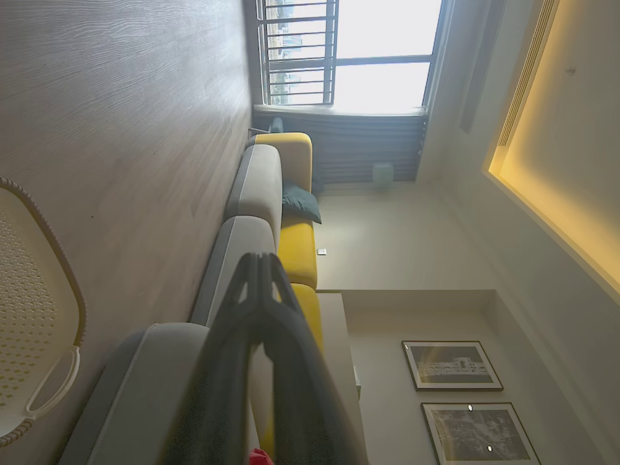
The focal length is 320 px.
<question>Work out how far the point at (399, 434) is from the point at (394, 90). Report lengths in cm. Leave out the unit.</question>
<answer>349.6</answer>
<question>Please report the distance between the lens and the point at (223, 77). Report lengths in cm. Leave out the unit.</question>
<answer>199.7</answer>
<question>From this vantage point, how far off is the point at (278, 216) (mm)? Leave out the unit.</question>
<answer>2165</answer>
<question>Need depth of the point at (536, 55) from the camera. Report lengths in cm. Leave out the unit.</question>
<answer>288.1</answer>
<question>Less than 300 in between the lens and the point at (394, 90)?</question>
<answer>Yes.</answer>
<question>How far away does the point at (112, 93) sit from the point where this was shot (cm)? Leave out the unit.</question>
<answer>76.7</answer>
